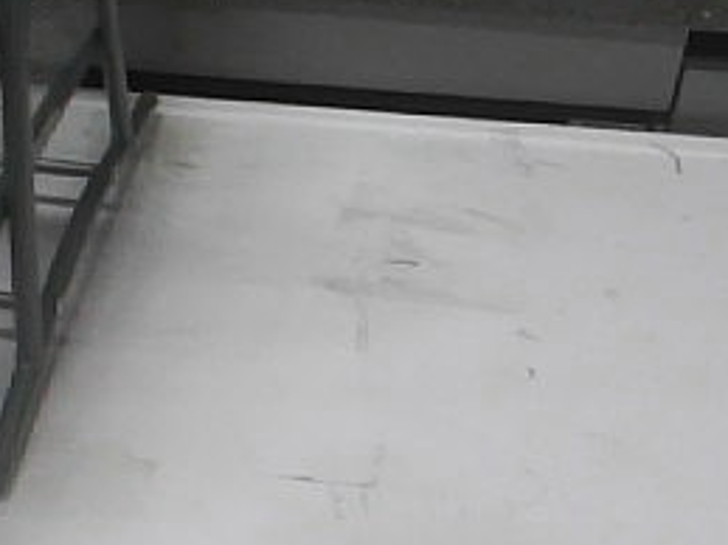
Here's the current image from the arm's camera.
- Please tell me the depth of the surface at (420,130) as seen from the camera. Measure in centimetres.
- It's 69.5 centimetres away.
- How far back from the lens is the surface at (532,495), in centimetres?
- I'd say 48.5 centimetres.
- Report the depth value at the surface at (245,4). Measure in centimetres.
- Approximately 67.9 centimetres.
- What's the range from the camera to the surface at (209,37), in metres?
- Estimated at 0.691 metres.
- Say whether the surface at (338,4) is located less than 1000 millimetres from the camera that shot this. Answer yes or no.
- Yes.
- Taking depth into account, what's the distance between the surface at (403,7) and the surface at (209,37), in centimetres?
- I get 9.7 centimetres.
